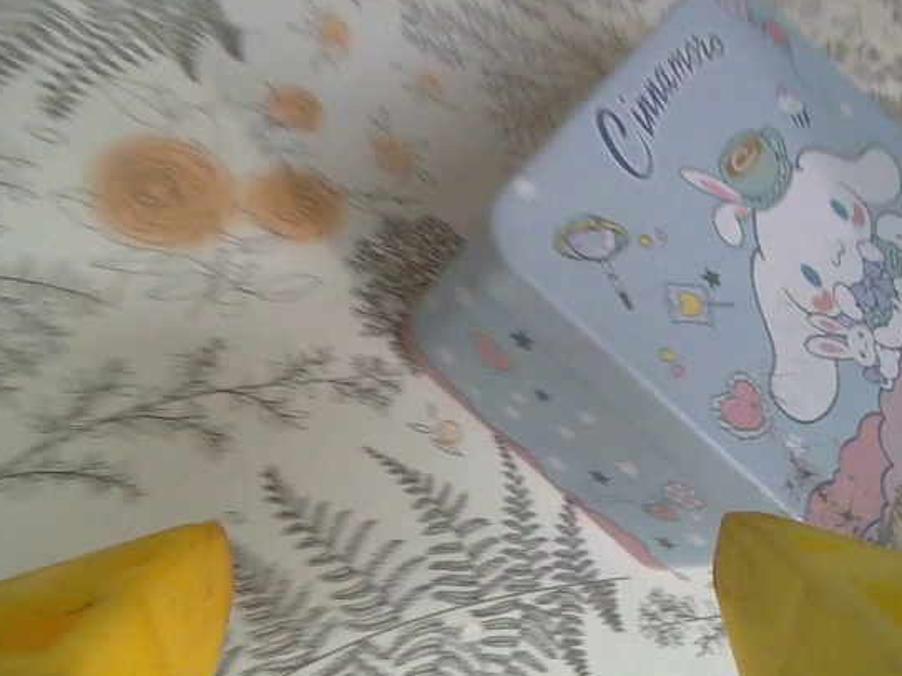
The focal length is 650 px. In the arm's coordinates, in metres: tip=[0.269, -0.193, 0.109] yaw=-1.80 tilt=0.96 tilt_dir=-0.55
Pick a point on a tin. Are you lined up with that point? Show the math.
Tin: at (721, 299)
Spot straight below the gripper: (325, 584)
Gap right in the image: about 0.081 m
Gap up in the image: about 0.065 m
Image right, in the arm's axes = (cos(yaw), sin(yaw)) = (cos(-1.80), sin(-1.80)) = (-0.227, -0.974)
Image up, in the arm's axes = (-sin(yaw), cos(yaw)) = (0.974, -0.227)
Move = gap right * image right + gap up * image up = 0.081 * (-0.227, -0.974) + 0.065 * (0.974, -0.227) = (0.045, -0.094) m
Goal = tip + move = (0.269, -0.193) + (0.045, -0.094) = (0.314, -0.287) m
Distance to move = sqrt(0.045^2 + (-0.094)^2) = 0.104 m
Lined up (within 0.02 m)? 0.104 >= 0.02, so no
